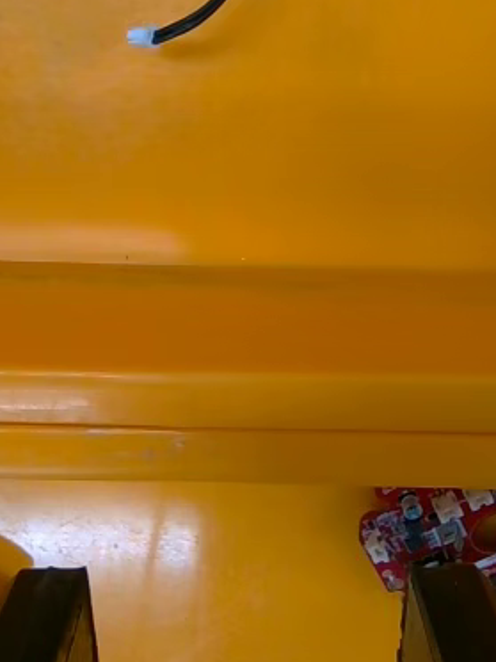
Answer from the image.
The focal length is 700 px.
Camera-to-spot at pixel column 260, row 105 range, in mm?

204

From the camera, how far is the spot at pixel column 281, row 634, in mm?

281

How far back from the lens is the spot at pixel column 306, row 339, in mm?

185

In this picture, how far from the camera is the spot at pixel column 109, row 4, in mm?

192

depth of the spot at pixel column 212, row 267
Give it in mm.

222

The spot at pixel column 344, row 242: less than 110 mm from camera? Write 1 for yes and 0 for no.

0

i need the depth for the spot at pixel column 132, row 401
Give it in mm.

171

